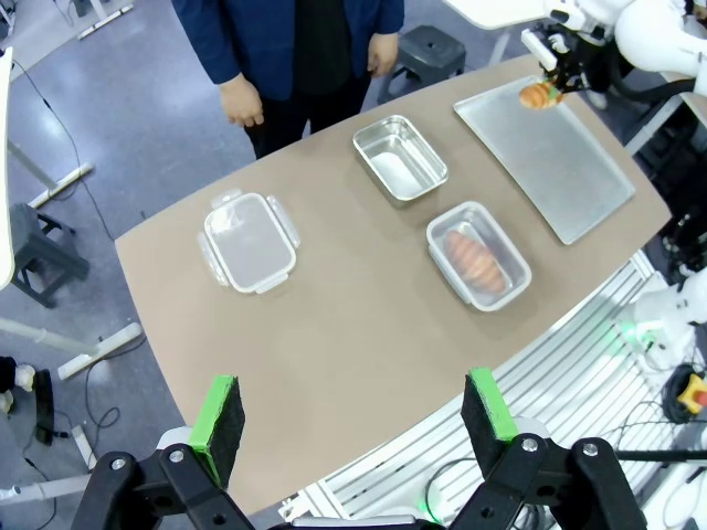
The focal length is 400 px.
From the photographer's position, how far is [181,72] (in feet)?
6.770

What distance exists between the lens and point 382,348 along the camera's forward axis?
2.242ft

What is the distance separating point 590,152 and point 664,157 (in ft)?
5.281

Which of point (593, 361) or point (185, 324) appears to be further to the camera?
point (593, 361)

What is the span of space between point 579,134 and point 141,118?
2138mm

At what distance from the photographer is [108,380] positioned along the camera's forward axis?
1.492 meters

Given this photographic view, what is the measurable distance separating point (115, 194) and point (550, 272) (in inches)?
77.12

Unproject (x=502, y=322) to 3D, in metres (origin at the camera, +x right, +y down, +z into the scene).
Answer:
(0.275, 0.096, 0.703)

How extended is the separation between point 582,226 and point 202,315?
0.799 meters

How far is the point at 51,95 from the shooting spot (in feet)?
6.647

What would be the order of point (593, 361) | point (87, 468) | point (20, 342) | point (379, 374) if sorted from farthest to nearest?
point (20, 342), point (87, 468), point (593, 361), point (379, 374)

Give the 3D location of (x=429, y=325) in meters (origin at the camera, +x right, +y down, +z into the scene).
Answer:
(0.134, 0.096, 0.699)

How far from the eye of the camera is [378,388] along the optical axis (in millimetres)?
660

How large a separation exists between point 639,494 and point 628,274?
0.580 m

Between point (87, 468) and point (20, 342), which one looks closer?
point (87, 468)

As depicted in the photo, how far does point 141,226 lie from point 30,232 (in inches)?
40.43

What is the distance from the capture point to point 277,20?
638 millimetres

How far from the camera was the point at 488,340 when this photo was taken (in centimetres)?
69.2

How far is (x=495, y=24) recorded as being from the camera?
100.1cm

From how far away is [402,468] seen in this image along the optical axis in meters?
0.742

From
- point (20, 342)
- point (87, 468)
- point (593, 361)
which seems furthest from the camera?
point (20, 342)

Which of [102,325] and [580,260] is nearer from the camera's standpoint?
[580,260]

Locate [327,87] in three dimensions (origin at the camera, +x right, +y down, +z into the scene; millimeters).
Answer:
(-59, -422, 858)
